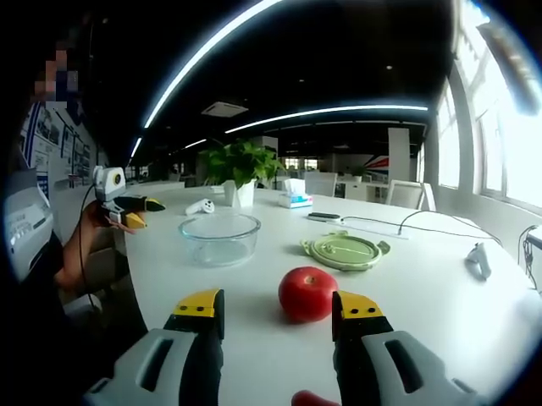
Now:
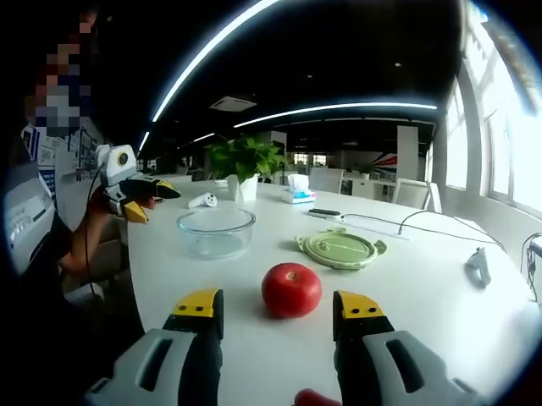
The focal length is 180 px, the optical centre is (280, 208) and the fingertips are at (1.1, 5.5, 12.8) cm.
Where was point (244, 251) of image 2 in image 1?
[249, 258]
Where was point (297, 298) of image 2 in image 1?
[317, 301]
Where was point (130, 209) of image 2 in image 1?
[130, 217]
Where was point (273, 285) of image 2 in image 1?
[291, 289]
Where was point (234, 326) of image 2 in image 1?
[239, 331]
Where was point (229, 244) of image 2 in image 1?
[234, 250]
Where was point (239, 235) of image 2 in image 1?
[243, 242]
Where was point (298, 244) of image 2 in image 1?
[304, 247]
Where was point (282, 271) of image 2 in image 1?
[299, 276]
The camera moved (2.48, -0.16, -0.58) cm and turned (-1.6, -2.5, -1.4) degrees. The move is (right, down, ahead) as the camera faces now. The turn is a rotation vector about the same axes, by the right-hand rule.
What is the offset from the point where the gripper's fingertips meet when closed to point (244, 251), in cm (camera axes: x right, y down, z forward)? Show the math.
In image 1: (249, 258)
Lens distortion: small
Without the rotation = (249, 258) rotated by (1.6, 2.5, 1.4) degrees = (256, 252)
Shift in x = 256 - 244 = 12 px
Pixels from centre = 256 - 280 = -24 px
Depth = (focal length · move right - pixels from centre · move ahead) / shift = (180 · 2.48 - (-24) · (-0.58)) / 12 = (446.4 - 13.92) / 12 = 432.48 / 12 = 36.0 cm
Right of the camera ≈ -7.4 cm
Down from the camera ≈ 8.9 cm
Offset = (right, down, depth) - fingertips = (-7.4, 8.9, 36.0) - (1.1, 5.5, 12.8) = (-8.5, 3.4, 23.2) cm
If I closed now, would that point be between the fingertips? no
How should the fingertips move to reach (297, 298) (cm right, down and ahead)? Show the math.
In image 1: (317, 301)
Lens distortion: too large to triangulate
Estimated depth ≈ 17.2 cm
Right of the camera ≈ 1.8 cm
Down from the camera ≈ 9.5 cm
Offset = (right, down, depth) - fingertips = (1.8, 9.5, 17.2) - (1.1, 5.5, 12.8) = (0.7, 4.0, 4.4) cm
If I closed now, would that point be between the fingertips? no
